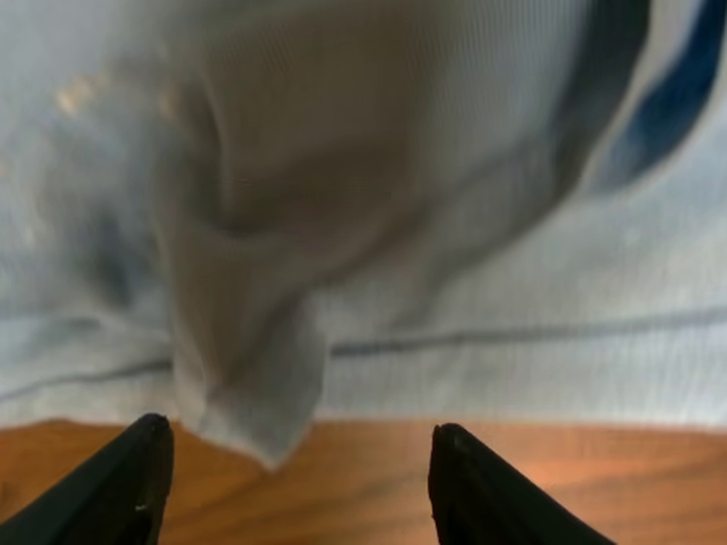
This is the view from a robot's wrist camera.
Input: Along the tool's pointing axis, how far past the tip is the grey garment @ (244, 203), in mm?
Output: 31
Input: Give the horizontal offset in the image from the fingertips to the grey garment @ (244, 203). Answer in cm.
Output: left 1.2
